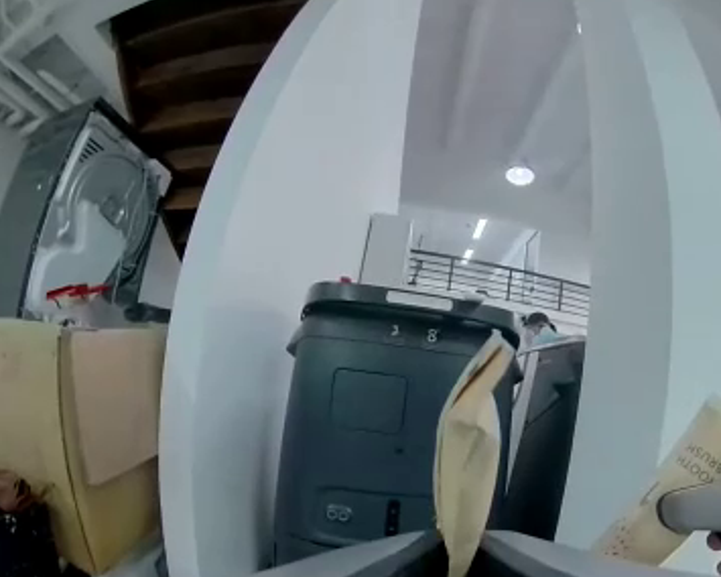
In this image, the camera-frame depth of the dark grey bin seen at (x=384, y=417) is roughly 59.0 cm.
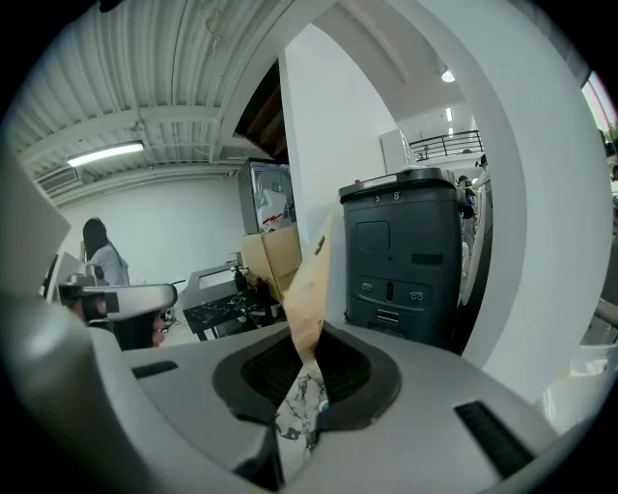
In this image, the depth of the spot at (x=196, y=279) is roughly 107.5 cm.
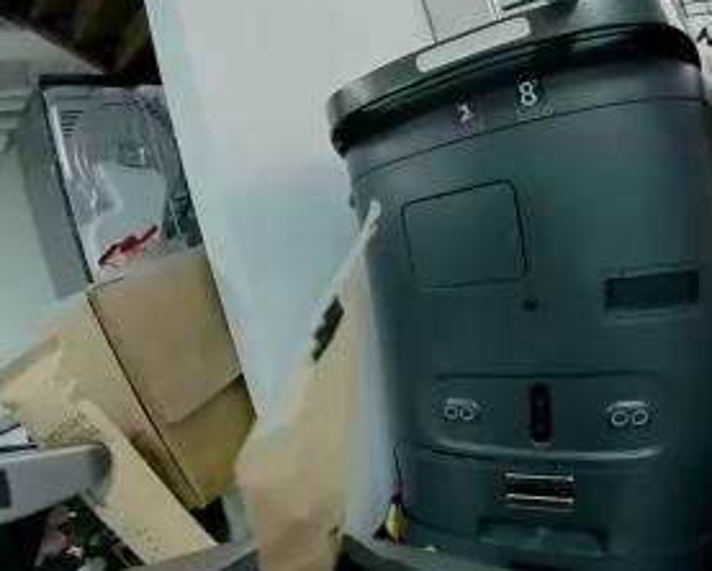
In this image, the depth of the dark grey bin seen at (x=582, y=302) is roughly 44.8 cm.
